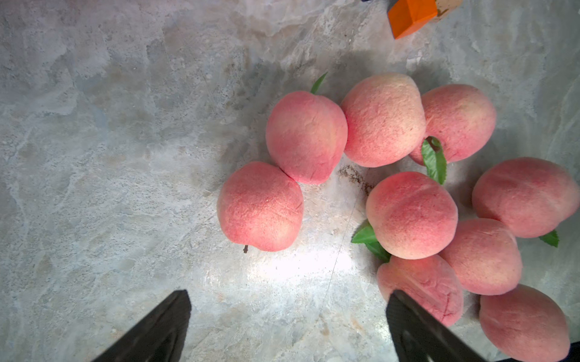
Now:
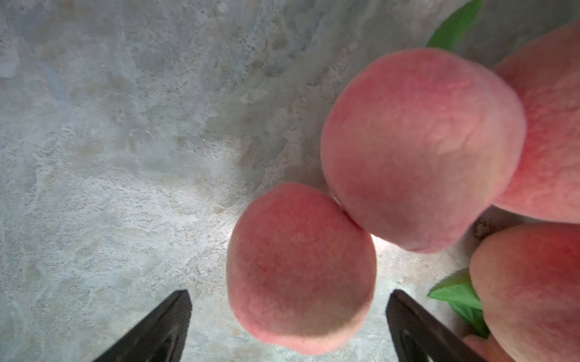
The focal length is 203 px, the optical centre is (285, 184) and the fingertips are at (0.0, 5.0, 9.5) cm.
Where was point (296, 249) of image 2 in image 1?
[256, 181]
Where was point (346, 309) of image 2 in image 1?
[285, 210]
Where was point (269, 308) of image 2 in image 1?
[244, 212]
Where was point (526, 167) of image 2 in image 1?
[354, 137]
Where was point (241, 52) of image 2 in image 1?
[220, 97]
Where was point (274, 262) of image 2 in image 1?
[245, 188]
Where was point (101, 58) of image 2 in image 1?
[133, 102]
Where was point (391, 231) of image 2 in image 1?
[297, 164]
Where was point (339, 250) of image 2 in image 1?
[278, 181]
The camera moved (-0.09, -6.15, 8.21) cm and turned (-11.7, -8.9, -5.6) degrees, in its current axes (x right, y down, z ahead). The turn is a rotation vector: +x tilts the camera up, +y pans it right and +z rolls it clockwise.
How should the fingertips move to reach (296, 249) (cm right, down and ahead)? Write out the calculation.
Match in image 1: (256, 181)
Lens distortion: small
Without the rotation = (256, 181) rotated by (11.7, 8.9, 5.6) degrees = (290, 138)
Parallax in y = 138 - 249 = -111 px
Pixels from centre = 138 - 184 = -46 px
Depth = (focal length * move down - pixels from centre * move ahead) / parallax = (203 * (-6.15) - (-46) * 8.21) / (-111) = (-1248.45 - (-377.66)) / (-111) = -870.79 / (-111) = 7.8 cm
Right of the camera = (x - centre x) * depth / focal length = (296 - 285) * 7.8 / 203 = 0.4 cm
Down from the camera = (y - centre y) * depth / focal length = (249 - 184) * 7.8 / 203 = 2.5 cm
Offset = (right, down, depth) - fingertips = (0.4, 2.5, 7.8) - (0.0, 5.0, 9.5) = (0.4, -2.5, -1.7) cm
Between the fingers? no
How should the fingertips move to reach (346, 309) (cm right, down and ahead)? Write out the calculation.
Match in image 1: (285, 210)
Lens distortion: small
Without the rotation = (285, 210) rotated by (11.7, 8.9, 5.6) degrees = (316, 170)
Parallax in y = 170 - 309 = -139 px
Pixels from centre = 170 - 184 = -14 px
Depth = (focal length * move down - pixels from centre * move ahead) / parallax = (203 * (-6.15) - (-14) * 8.21) / (-139) = (-1248.45 - (-114.94)) / (-139) = -1133.51 / (-139) = 8.2 cm
Right of the camera ~ 2.5 cm
Down from the camera ~ 4.7 cm
Offset = (right, down, depth) - fingertips = (2.5, 4.7, 8.2) - (0.0, 5.0, 9.5) = (2.5, -0.3, -1.3) cm
Between the fingers? maybe
